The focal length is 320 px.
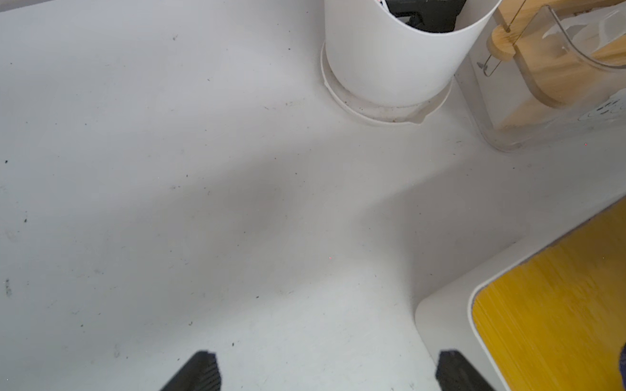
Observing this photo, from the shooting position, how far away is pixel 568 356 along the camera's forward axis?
0.134 metres

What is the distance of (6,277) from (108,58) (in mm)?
185

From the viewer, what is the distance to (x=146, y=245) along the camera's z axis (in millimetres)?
247

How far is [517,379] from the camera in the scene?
0.131 meters

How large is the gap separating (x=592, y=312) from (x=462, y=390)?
0.346 ft

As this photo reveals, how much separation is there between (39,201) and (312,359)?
23.5cm

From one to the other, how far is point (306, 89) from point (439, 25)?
0.121 meters

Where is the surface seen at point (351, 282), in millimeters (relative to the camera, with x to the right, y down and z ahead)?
(29, 59, 237)

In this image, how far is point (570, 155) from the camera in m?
0.270

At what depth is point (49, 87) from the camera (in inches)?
11.49

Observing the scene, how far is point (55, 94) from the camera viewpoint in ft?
0.949

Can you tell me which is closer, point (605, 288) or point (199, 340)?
point (605, 288)

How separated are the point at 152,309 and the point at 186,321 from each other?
0.025 meters

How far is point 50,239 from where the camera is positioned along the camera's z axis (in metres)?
0.249

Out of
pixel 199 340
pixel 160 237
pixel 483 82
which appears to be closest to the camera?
pixel 199 340

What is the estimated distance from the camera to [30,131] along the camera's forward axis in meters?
0.277

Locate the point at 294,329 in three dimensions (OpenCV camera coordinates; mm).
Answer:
(-12, 87, 228)

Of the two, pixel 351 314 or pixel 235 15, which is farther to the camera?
pixel 235 15

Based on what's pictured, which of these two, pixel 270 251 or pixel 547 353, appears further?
pixel 270 251

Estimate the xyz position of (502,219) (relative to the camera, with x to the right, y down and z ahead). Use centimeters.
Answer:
(15.4, 1.8, 25.2)

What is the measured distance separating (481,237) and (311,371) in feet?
0.518

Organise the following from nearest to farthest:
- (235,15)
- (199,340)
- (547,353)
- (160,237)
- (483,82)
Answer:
(547,353) < (199,340) < (160,237) < (483,82) < (235,15)

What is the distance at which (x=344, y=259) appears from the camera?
9.55 inches
